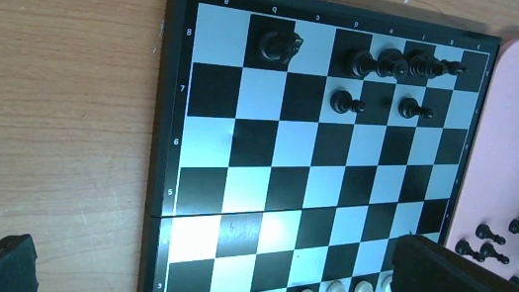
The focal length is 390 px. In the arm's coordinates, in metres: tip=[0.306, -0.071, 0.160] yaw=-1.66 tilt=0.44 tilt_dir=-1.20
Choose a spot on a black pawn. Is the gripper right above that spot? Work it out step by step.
Black pawn: at (341, 102)
Going straight down, the gripper lands at: (116, 122)
Error right in the image ≈ 0.144 m
Error up in the image ≈ 0.005 m
Image right, in the arm's axes = (cos(yaw), sin(yaw)) = (cos(-1.66), sin(-1.66)) = (-0.089, -0.996)
Image up, in the arm's axes = (-sin(yaw), cos(yaw)) = (0.996, -0.089)
Move = error right * image right + error up * image up = 0.144 * (-0.089, -0.996) + 0.005 * (0.996, -0.089) = (-0.008, -0.144) m
Goal = tip + move = (0.306, -0.071) + (-0.008, -0.144) = (0.298, -0.215) m
Length of the move = sqrt((-0.008)^2 + (-0.144)^2) = 0.144 m
Lined up (within 0.02 m)? 0.144 >= 0.02, so no
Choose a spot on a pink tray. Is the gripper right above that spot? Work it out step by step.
Pink tray: at (495, 192)
Going straight down, the gripper lands at: (116, 122)
Error right in the image ≈ 0.368 m
Error up in the image ≈ -0.109 m
Image right, in the arm's axes = (cos(yaw), sin(yaw)) = (cos(-1.66), sin(-1.66)) = (-0.089, -0.996)
Image up, in the arm's axes = (-sin(yaw), cos(yaw)) = (0.996, -0.089)
Move = error right * image right + error up * image up = 0.368 * (-0.089, -0.996) + (-0.109) * (0.996, -0.089) = (-0.141, -0.357) m
Goal = tip + move = (0.306, -0.071) + (-0.141, -0.357) = (0.165, -0.428) m
Length of the move = sqrt((-0.141)^2 + (-0.357)^2) = 0.384 m
Lined up (within 0.02 m)? 0.384 >= 0.02, so no
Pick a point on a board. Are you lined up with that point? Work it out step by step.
Board: at (280, 196)
Going straight down, the gripper lands at: (116, 122)
Error right in the image ≈ 0.105 m
Error up in the image ≈ -0.059 m
Image right, in the arm's axes = (cos(yaw), sin(yaw)) = (cos(-1.66), sin(-1.66)) = (-0.089, -0.996)
Image up, in the arm's axes = (-sin(yaw), cos(yaw)) = (0.996, -0.089)
Move = error right * image right + error up * image up = 0.105 * (-0.089, -0.996) + (-0.059) * (0.996, -0.089) = (-0.068, -0.099) m
Goal = tip + move = (0.306, -0.071) + (-0.068, -0.099) = (0.238, -0.170) m
Length of the move = sqrt((-0.068)^2 + (-0.099)^2) = 0.120 m
Lined up (within 0.02 m)? 0.120 >= 0.02, so no
